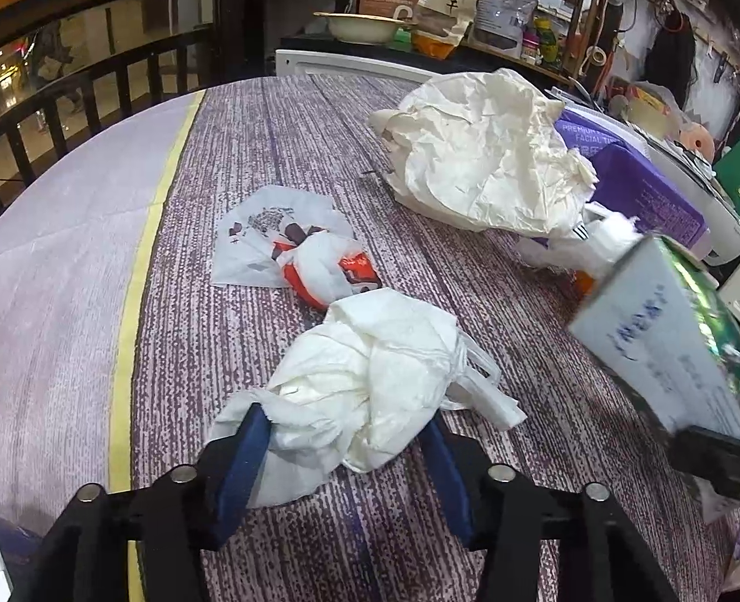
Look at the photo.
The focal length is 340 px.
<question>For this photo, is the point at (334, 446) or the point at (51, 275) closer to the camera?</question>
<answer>The point at (334, 446)</answer>
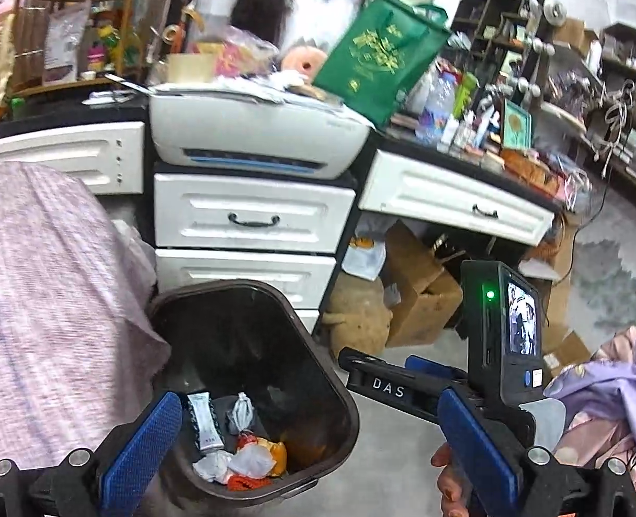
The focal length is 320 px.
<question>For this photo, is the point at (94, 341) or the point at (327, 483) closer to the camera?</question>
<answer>The point at (94, 341)</answer>
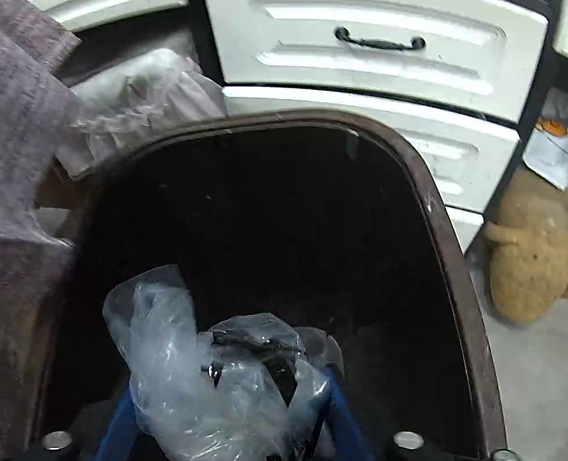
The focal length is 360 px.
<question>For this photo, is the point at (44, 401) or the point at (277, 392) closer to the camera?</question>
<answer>The point at (277, 392)</answer>
